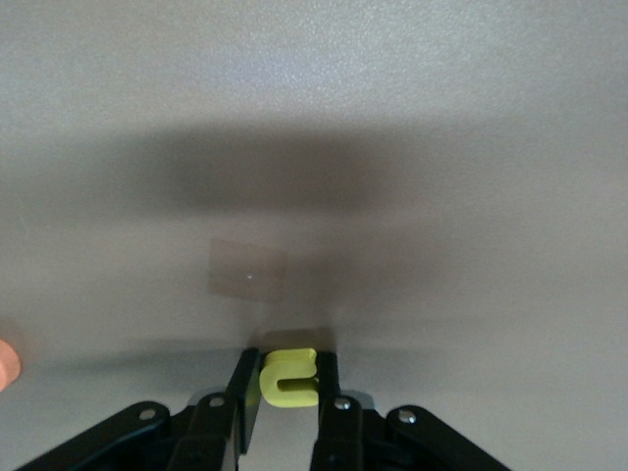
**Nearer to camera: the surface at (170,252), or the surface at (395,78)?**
surface at (395,78)

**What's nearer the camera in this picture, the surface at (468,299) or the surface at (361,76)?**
surface at (361,76)

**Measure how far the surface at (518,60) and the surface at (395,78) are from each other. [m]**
0.039

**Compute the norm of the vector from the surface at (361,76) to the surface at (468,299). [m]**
0.091

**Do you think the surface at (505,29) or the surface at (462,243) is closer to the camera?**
surface at (505,29)

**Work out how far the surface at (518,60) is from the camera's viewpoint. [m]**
0.119

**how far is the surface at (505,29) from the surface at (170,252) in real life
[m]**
0.137

